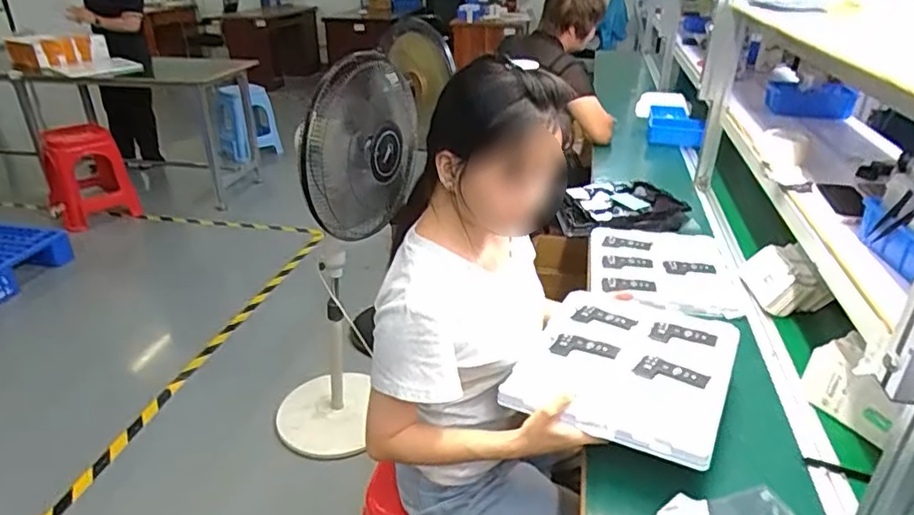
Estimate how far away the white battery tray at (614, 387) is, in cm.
89.2
